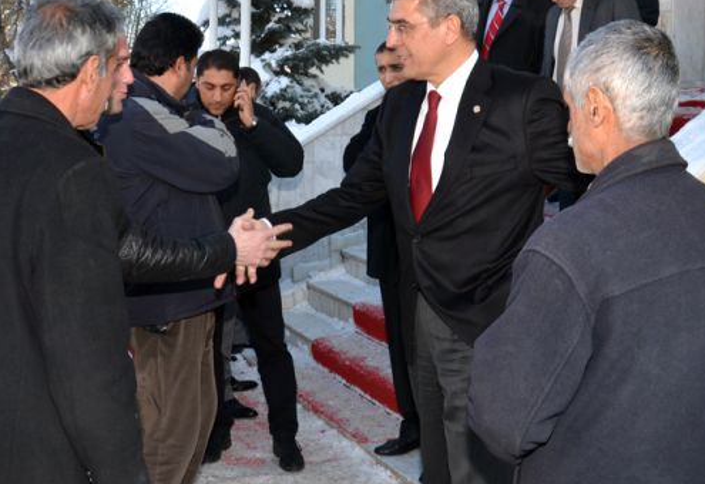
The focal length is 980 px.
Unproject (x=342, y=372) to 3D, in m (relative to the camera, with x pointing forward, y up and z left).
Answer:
(6.49, -0.86, 0.07)

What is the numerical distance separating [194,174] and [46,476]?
1.67m

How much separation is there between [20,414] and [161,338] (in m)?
1.67

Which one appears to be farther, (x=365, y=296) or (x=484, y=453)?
(x=365, y=296)

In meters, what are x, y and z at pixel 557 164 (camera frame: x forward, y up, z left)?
(3.18, 0.25, -0.66)

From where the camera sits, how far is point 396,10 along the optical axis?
10.7 feet

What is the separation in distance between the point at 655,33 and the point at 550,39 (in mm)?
4357

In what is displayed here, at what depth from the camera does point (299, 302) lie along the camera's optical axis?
324 inches

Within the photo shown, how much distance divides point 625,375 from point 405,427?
3.39 meters

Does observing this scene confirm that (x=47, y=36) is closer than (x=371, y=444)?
Yes

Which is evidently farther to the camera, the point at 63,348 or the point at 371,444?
the point at 371,444

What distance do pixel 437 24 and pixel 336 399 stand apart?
341cm

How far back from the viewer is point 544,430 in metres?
1.89

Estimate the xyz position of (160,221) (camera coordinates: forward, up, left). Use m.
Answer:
(3.71, 0.08, 0.73)

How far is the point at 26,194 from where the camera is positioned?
216cm

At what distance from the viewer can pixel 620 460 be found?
6.13ft

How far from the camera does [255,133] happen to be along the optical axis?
488 cm

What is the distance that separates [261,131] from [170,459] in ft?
5.85

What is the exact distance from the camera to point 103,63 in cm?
242

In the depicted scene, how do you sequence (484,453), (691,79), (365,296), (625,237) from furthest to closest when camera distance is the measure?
(691,79) → (365,296) → (484,453) → (625,237)

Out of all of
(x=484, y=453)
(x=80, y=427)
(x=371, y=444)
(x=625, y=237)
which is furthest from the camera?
(x=371, y=444)

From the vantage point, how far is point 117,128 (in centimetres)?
361

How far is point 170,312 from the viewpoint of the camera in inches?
147
